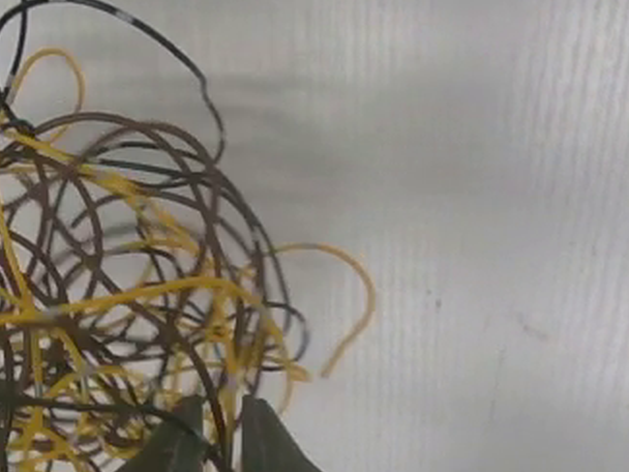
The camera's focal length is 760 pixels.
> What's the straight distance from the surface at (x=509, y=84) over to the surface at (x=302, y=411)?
5.1 in
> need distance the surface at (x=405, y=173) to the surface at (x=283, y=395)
3.5 in
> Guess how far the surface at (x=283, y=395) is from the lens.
10.6 in
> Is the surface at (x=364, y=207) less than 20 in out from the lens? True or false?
true
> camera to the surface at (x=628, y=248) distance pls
9.5 in
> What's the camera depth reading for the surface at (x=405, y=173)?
9.7 in
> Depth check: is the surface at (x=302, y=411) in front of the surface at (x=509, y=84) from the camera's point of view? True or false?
false
